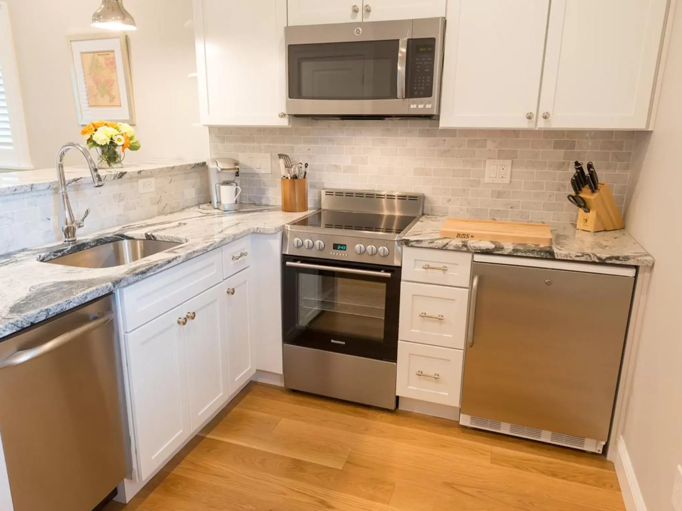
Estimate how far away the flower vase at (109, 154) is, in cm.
259.2
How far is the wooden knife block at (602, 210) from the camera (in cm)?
231.1
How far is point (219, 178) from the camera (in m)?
2.828
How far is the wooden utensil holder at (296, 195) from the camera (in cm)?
279.7
